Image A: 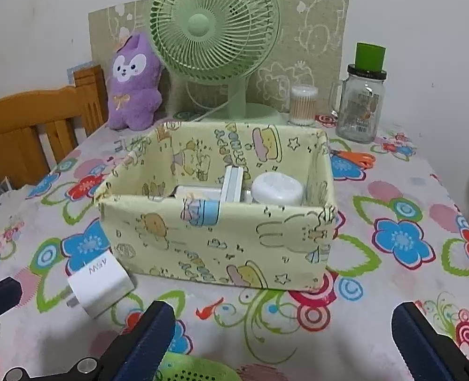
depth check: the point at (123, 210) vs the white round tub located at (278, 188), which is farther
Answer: white round tub located at (278, 188)
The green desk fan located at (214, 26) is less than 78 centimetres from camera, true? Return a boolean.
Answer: true
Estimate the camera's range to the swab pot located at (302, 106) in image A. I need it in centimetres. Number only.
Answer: 55.4
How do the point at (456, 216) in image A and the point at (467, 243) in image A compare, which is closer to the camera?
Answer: point at (467, 243) in image A
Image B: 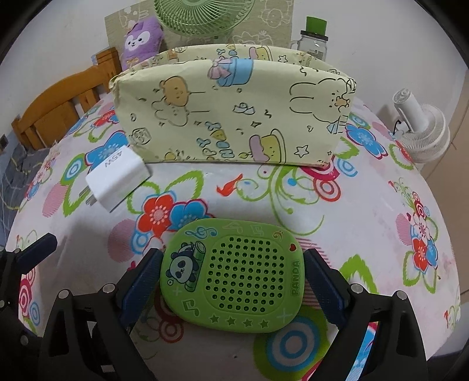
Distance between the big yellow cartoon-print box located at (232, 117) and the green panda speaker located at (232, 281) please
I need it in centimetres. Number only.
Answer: 11.3
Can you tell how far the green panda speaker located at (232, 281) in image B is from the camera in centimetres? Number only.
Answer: 10.0
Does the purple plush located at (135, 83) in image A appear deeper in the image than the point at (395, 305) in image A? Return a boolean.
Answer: true
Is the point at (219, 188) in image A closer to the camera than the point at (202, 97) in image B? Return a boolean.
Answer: false
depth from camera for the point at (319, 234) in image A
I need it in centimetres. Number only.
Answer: 20.2
